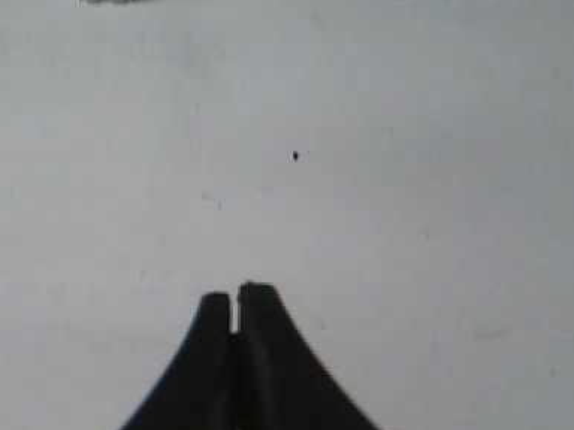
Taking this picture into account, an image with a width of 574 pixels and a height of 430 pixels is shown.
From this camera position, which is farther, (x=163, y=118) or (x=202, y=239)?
(x=163, y=118)

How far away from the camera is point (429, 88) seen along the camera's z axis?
1.504 ft

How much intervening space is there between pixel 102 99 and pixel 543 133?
26.4 centimetres

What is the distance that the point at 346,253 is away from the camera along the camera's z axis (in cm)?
39.7

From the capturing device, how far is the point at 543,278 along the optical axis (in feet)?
1.309

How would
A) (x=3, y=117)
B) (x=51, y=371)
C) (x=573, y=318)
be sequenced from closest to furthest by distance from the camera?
(x=51, y=371) < (x=573, y=318) < (x=3, y=117)

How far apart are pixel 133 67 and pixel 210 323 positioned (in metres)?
0.376

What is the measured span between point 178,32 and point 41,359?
0.225 m

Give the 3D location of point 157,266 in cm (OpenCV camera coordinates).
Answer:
(-6.8, 2.7, 38.6)

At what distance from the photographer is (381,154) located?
16.93 inches

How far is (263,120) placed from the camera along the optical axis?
0.438 meters

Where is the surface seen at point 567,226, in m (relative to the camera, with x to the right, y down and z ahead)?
(0.151, 0.005, 0.416)

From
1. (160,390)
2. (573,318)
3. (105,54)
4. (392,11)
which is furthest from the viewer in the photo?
(392,11)

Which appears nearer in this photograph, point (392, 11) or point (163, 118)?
point (163, 118)

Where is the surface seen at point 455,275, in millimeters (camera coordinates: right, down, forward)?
(87, 31, 396)

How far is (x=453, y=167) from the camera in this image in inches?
16.90

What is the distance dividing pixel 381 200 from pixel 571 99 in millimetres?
145

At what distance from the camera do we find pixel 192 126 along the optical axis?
1.420 ft

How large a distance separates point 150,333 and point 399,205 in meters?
0.152

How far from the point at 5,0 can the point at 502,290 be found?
0.358 metres

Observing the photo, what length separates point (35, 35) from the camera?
46.0 cm

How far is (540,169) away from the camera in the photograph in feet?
1.424

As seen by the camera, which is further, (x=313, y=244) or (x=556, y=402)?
(x=313, y=244)
